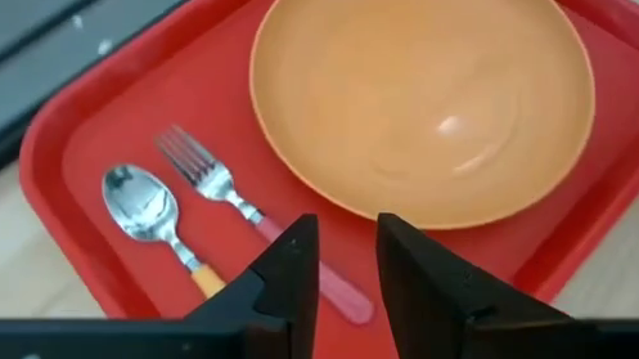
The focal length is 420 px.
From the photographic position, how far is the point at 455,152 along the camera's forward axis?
319 millimetres

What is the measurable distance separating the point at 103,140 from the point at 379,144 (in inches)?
8.73

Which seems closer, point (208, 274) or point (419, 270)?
point (419, 270)

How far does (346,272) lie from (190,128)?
0.551ft

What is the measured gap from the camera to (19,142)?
32.3 cm

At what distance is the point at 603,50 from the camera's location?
35.2 cm

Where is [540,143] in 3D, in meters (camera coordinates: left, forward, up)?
(-0.162, 0.307, 0.027)

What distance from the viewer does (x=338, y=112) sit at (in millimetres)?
334

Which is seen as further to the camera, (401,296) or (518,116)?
(518,116)

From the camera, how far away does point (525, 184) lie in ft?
0.953

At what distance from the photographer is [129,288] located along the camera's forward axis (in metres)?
0.285

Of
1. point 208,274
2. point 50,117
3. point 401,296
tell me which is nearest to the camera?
point 401,296

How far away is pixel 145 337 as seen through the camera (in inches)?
1.38

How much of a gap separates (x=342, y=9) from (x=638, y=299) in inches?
12.13

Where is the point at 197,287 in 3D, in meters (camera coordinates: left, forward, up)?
(0.085, 0.290, -0.075)

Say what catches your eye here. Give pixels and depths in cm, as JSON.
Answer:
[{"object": "fork", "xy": [233, 198], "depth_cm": 30.8}, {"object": "spoon", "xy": [153, 216], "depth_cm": 29.7}]

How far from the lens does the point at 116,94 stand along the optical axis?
344mm
